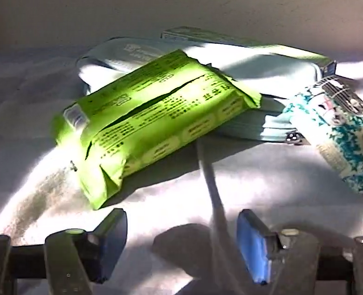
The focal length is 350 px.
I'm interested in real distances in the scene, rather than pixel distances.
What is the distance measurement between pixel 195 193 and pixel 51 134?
0.13m

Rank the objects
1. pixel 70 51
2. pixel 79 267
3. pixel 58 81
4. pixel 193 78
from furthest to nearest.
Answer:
pixel 70 51, pixel 58 81, pixel 193 78, pixel 79 267

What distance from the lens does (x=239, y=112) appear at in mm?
235

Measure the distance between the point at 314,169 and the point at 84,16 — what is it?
361 mm

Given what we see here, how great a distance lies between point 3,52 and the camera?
1.462 ft

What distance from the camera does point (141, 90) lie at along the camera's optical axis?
0.763ft

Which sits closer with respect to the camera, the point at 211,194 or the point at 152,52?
the point at 211,194

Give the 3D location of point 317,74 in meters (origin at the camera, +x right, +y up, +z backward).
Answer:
(0.109, 0.058, -0.261)

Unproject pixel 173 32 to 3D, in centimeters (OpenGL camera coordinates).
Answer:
(-0.9, 13.2, -38.6)

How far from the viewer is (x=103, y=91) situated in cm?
24.3

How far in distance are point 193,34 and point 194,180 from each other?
22.2cm

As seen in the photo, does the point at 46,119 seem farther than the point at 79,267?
Yes

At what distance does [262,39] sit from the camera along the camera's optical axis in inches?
17.25

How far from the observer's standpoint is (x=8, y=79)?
1.167 ft

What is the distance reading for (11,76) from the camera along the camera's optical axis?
1.199 feet

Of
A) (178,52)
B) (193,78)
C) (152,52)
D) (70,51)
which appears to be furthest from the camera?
(70,51)

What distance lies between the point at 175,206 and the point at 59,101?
17.2 cm

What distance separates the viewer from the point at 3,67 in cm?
39.2

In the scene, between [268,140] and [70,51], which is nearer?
[268,140]

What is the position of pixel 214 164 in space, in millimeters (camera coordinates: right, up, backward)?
(21, -11, -224)

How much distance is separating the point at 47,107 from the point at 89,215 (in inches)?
5.68

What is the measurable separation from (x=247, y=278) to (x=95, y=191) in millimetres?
101

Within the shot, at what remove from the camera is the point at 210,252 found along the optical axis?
16.7 cm
